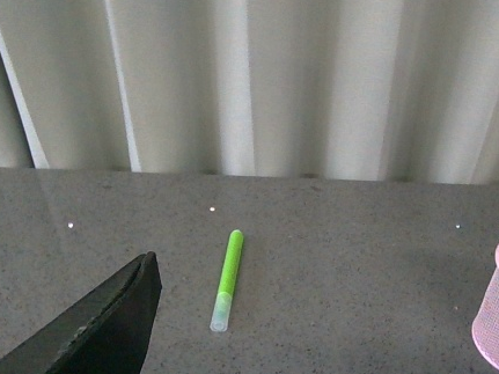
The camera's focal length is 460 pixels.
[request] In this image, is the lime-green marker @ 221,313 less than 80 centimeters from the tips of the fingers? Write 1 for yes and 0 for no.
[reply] 1
